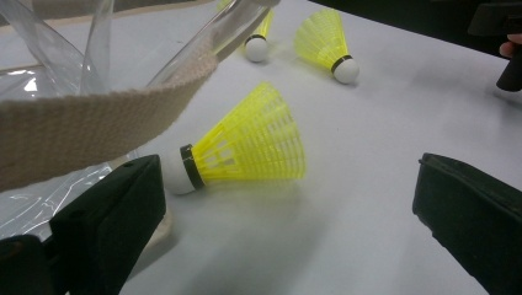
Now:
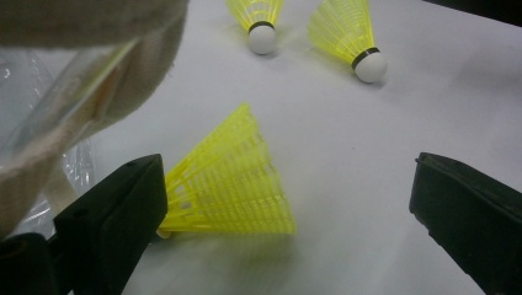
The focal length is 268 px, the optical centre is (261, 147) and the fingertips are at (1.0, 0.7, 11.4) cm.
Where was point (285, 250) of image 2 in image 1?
[294, 195]
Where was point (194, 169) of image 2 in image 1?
[231, 127]
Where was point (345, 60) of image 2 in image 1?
[325, 66]
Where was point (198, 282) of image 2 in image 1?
[231, 217]
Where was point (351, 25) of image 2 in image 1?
[329, 37]
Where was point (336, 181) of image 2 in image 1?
[327, 150]
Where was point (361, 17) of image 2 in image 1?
[336, 32]
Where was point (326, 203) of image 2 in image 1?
[322, 165]
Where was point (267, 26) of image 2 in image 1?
[261, 38]
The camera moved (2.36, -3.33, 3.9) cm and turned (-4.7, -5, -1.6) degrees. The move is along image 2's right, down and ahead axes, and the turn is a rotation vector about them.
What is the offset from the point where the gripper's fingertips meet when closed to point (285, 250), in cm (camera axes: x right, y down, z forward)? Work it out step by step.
In image 1: (294, 195)
Lens distortion: small
Corrected for the turn = (294, 195) rotated by (4.7, 5, 1.6) degrees = (316, 174)
Parallax in y = 174 - 250 = -76 px
Pixels from centre = 174 - 147 = 27 px
Depth = (focal length · move down - pixels from centre · move ahead) / parallax = (268 · (-3.33) - 27 · 3.9) / (-76) = (-892.44 - 105.3) / (-76) = -997.74 / (-76) = 13.1 cm
Right of the camera = (x - centre x) · depth / focal length = (285 - 261) · 13.1 / 268 = 1.2 cm
Down from the camera = (y - centre y) · depth / focal length = (250 - 147) · 13.1 / 268 = 5.0 cm
From the fingertips = (right, down, depth) - fingertips = (1.2, 5.0, 13.1) - (1.0, 0.7, 11.4) = (0.2, 4.3, 1.7) cm
Between the fingers? no
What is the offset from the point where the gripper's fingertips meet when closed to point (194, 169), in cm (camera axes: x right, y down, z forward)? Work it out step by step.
In image 1: (231, 127)
Lens distortion: small
Corrected for the turn = (231, 127) rotated by (4.7, 5, 1.6) degrees = (255, 104)
Parallax in y = 104 - 169 = -65 px
Pixels from centre = 104 - 147 = -43 px
Depth = (focal length · move down - pixels from centre · move ahead) / parallax = (268 · (-3.33) - (-43) · 3.9) / (-65) = (-892.44 - (-167.7)) / (-65) = -724.74 / (-65) = 11.1 cm
Right of the camera = (x - centre x) · depth / focal length = (194 - 261) · 11.1 / 268 = -2.8 cm
Down from the camera = (y - centre y) · depth / focal length = (169 - 147) · 11.1 / 268 = 0.9 cm
From the fingertips = (right, down, depth) - fingertips = (-2.8, 0.9, 11.1) - (1.0, 0.7, 11.4) = (-3.8, 0.2, -0.3) cm
Between the fingers? maybe
